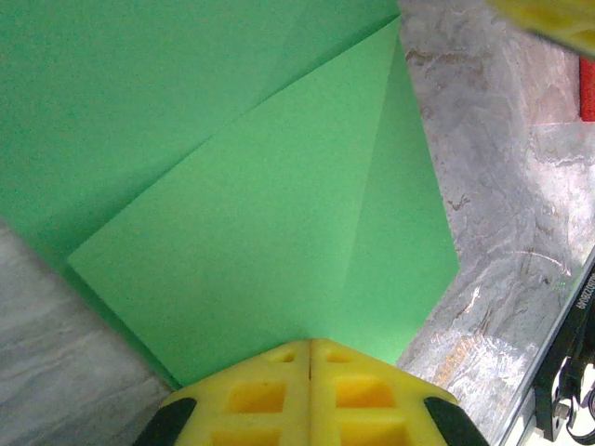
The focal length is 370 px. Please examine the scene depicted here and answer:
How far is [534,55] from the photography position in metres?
0.161

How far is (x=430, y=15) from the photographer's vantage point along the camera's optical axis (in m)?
0.108

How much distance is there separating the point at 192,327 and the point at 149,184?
0.029 m

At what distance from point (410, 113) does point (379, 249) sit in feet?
0.135

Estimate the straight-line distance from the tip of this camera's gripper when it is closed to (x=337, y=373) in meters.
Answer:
0.022

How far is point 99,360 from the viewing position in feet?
0.205

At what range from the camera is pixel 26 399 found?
0.056 m

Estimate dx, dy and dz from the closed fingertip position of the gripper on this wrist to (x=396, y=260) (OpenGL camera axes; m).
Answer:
(0.028, 0.023, -0.021)

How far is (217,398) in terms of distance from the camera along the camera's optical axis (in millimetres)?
64

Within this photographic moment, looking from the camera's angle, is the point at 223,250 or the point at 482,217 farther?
the point at 482,217

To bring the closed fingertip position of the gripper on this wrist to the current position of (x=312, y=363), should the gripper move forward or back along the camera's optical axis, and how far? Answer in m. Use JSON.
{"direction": "back", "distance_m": 0.017}

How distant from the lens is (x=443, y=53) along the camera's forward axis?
0.115 m

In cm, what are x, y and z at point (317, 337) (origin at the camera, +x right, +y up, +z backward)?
(0.4, -3.0, -9.6)

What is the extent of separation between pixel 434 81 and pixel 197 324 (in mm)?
100

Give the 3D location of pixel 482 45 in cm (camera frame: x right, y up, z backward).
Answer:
(6.5, 6.4, -13.1)

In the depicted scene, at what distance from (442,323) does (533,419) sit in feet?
0.611

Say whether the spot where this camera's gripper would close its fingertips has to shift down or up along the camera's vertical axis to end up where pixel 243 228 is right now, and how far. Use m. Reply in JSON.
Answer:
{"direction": "up", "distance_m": 0.034}

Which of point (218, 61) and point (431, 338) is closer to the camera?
point (218, 61)

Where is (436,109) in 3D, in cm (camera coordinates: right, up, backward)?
(4.3, 3.7, -11.7)

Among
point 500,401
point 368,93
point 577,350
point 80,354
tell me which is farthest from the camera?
point 577,350

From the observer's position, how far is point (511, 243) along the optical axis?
0.579 feet

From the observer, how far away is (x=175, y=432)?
0.179 ft

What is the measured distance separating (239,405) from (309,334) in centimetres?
2.8

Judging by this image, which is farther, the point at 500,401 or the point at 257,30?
the point at 500,401

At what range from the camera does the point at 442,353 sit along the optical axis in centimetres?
14.6

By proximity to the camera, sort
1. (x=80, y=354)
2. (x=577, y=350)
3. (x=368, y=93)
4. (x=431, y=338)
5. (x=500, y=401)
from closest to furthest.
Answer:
(x=80, y=354) → (x=368, y=93) → (x=431, y=338) → (x=500, y=401) → (x=577, y=350)

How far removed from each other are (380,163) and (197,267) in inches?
2.31
